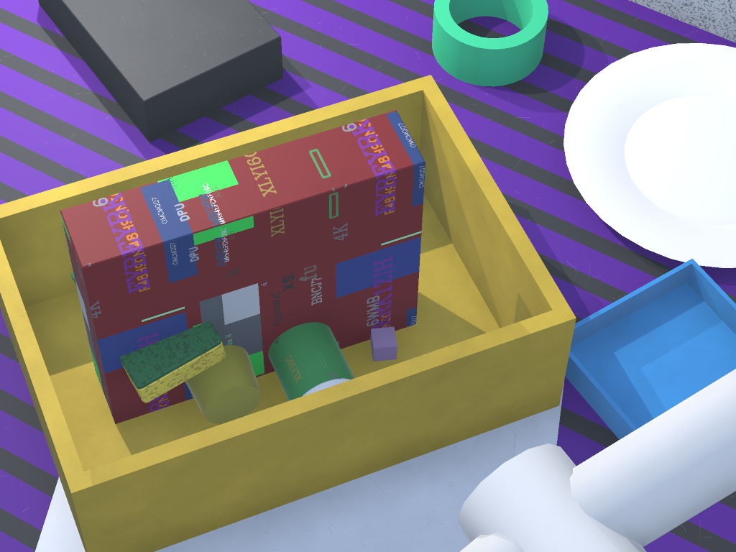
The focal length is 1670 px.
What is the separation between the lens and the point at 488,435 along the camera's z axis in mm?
1289

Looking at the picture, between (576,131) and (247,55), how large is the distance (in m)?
0.296

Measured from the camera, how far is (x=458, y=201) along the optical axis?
1.345 meters

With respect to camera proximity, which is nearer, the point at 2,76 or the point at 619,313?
the point at 619,313

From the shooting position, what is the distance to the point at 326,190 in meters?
1.166

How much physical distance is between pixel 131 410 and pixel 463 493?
0.263 meters

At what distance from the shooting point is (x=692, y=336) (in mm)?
1344

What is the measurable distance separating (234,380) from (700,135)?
1.627ft

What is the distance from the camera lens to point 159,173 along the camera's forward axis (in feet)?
4.236

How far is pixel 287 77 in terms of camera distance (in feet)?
4.962

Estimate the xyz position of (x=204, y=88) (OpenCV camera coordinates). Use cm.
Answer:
(-14.3, -16.4, 145.6)

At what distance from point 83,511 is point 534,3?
64.5cm

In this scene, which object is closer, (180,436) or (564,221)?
(180,436)

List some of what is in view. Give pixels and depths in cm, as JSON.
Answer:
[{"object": "tray", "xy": [653, 348], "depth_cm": 133.7}]

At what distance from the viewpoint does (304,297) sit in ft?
4.117

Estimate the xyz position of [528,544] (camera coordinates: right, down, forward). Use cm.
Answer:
(8.5, 14.1, 87.7)

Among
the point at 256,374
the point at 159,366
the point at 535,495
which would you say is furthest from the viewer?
the point at 256,374

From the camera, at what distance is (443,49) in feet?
4.925
